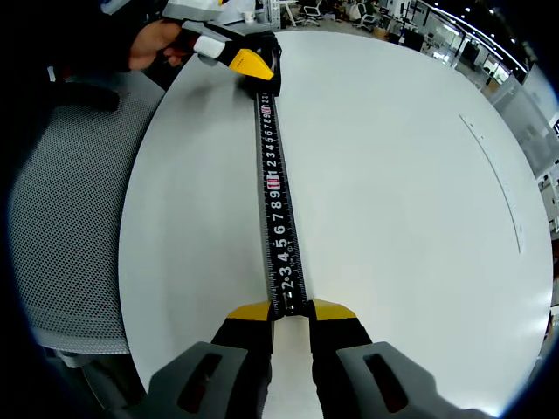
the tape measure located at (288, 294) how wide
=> 2.3 cm.
